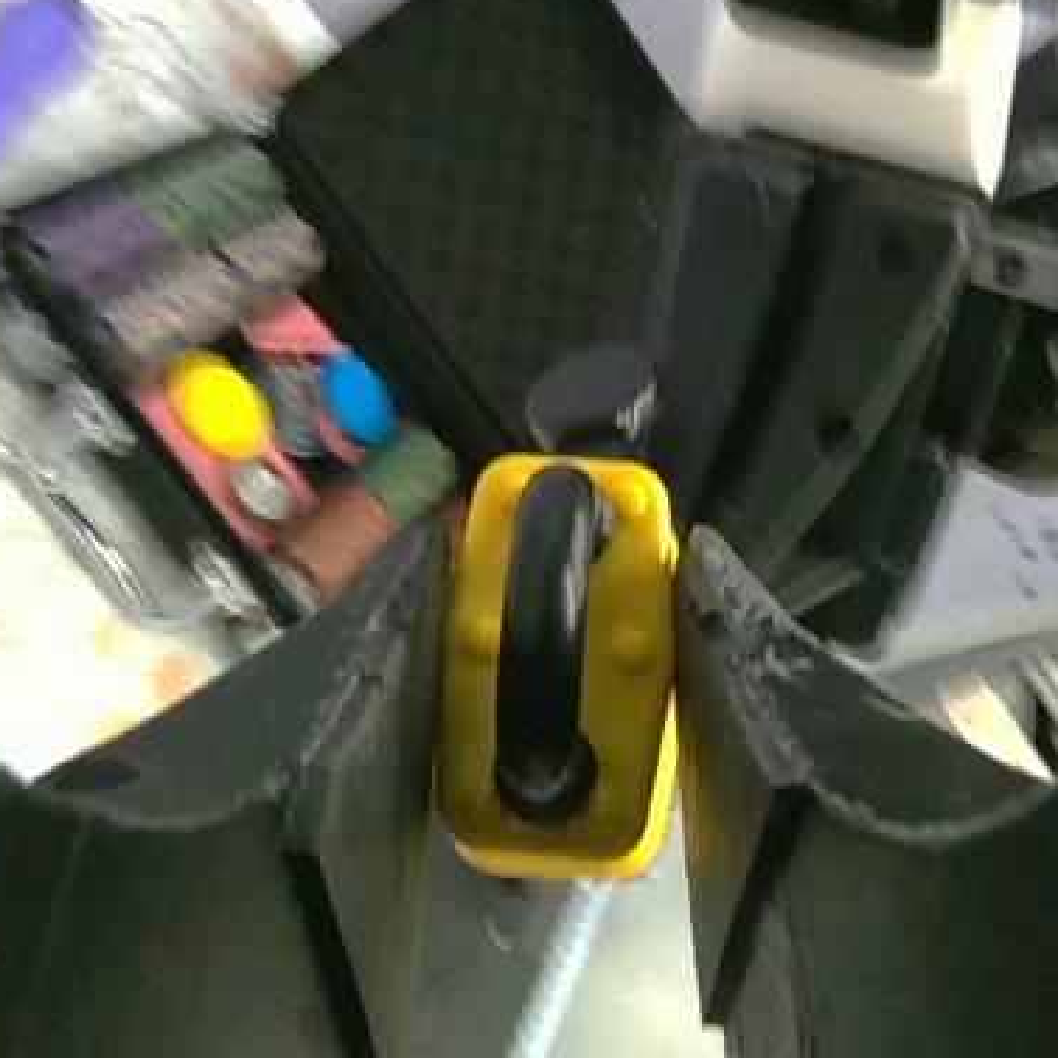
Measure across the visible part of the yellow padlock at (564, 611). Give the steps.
True span: about 4.5 cm
Opposite edges: (549, 876), (574, 459)
Span in the image = sqrt((574 - 549)^2 + (876 - 459)^2) = 418 px
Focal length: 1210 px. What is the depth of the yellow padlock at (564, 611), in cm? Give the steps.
Distance from the camera = focal length * true span / span in the image = 1210 * 4.5 / 418 = 13.0 cm
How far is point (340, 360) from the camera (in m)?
0.692
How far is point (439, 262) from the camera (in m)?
0.732
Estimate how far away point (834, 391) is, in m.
0.214
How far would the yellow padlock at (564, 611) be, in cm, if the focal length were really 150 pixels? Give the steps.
Distance from the camera = focal length * true span / span in the image = 150 * 4.5 / 418 = 1.6 cm
